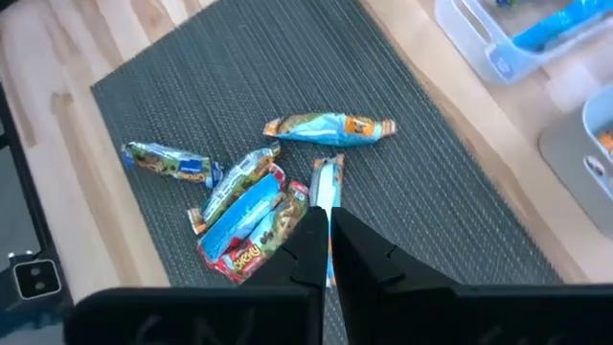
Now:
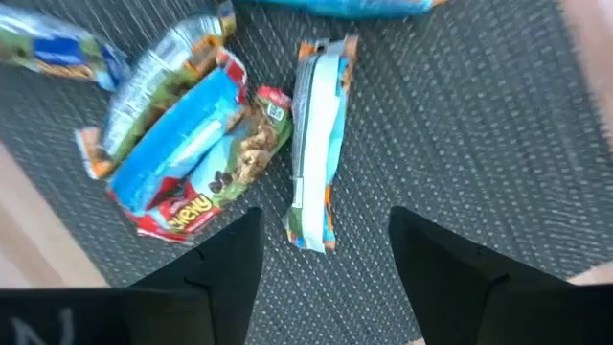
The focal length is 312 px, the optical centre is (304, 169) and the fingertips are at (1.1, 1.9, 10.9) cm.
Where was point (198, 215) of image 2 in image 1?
[251, 258]
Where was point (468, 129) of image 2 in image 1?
[418, 205]
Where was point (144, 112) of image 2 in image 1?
[227, 197]
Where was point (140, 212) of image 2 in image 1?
[216, 258]
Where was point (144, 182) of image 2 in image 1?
[222, 239]
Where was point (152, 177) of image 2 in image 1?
[227, 235]
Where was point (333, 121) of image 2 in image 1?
[332, 199]
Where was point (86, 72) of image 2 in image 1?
[201, 177]
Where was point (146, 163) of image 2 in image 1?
[225, 226]
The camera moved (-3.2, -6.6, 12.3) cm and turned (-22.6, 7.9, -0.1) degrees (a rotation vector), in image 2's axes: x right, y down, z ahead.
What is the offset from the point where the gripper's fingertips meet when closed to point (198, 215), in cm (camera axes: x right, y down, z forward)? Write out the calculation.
Match in image 1: (251, 258)
Lens distortion: small
Corrected for the turn = (251, 258) rotated by (22.6, -7.9, 0.1) degrees = (207, 133)
Disparity in y = 133 - 215 = -82 px
Pixels from centre = 133 - 169 = -36 px
Depth = (focal length * move down - pixels from centre * move ahead) / disparity = (312 * (-6.6) - (-36) * 12.3) / (-82) = (-2059.2 - (-442.8)) / (-82) = -1616.4 / (-82) = 19.7 cm
Right of the camera = (x - centre x) * depth / focal length = (198 - 304) * 19.7 / 312 = -6.7 cm
Down from the camera = (y - centre y) * depth / focal length = (215 - 169) * 19.7 / 312 = 2.9 cm
From the fingertips = (right, down, depth) - fingertips = (-6.7, 2.9, 19.7) - (1.1, 1.9, 10.9) = (-7.8, 1.0, 8.8) cm
Between the fingers? no
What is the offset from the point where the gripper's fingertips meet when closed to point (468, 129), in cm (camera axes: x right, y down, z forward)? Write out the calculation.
Match in image 1: (418, 205)
Lens distortion: small
Corrected for the turn = (418, 205) rotated by (22.6, -7.9, 0.1) degrees = (374, 80)
Disparity in x = 374 - 468 = -94 px
Pixels from centre = 374 - 304 = 70 px
Depth = (focal length * move right - pixels from centre * move ahead) / disparity = (312 * (-3.2) - 70 * 12.3) / (-94) = (-998.4 - 861) / (-94) = -1859.4 / (-94) = 19.8 cm
Right of the camera = (x - centre x) * depth / focal length = (468 - 304) * 19.8 / 312 = 10.4 cm
Down from the camera = (y - centre y) * depth / focal length = (129 - 169) * 19.8 / 312 = -2.5 cm
From the fingertips = (right, down, depth) - fingertips = (10.4, -2.5, 19.8) - (1.1, 1.9, 10.9) = (9.3, -4.4, 8.9) cm
Between the fingers? no
